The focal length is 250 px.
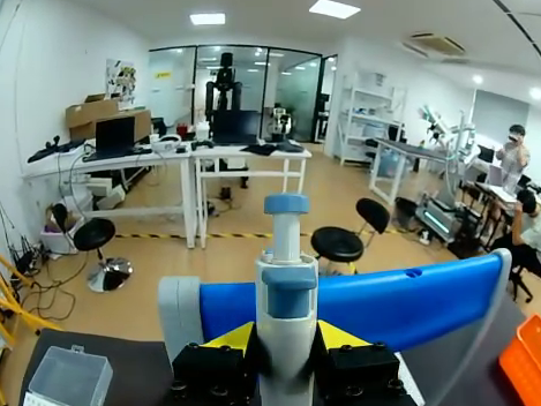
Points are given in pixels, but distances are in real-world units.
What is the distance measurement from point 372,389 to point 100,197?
9.466 feet

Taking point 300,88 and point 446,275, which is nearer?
point 446,275

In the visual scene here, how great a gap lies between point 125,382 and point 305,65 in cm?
607.3

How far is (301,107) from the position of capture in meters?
5.55

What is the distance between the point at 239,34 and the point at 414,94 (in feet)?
12.99

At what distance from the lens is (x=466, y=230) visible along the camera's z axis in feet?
6.34

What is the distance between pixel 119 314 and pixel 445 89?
6.48 meters

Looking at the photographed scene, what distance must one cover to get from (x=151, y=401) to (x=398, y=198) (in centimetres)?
269.8

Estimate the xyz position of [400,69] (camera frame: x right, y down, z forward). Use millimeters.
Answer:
(2518, -2763, 3873)

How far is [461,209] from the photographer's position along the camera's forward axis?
207.8 cm

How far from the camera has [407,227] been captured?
2303 millimetres

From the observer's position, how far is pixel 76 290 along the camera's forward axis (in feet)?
4.12

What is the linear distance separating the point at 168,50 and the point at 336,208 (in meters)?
5.04

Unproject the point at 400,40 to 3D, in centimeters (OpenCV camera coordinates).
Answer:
(218.2, -293.9, 314.5)

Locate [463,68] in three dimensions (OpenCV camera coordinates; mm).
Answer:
(3360, -2591, 2879)

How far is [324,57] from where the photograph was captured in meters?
4.93

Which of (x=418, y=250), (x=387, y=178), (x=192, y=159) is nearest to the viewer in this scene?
(x=192, y=159)

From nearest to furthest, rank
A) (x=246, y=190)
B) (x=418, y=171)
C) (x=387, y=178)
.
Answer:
1. (x=246, y=190)
2. (x=387, y=178)
3. (x=418, y=171)

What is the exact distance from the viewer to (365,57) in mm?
3792

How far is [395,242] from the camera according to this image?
2090mm

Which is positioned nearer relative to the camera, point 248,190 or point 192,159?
point 192,159

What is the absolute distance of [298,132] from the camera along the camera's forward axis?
580.6 cm

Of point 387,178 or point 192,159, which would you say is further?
point 387,178
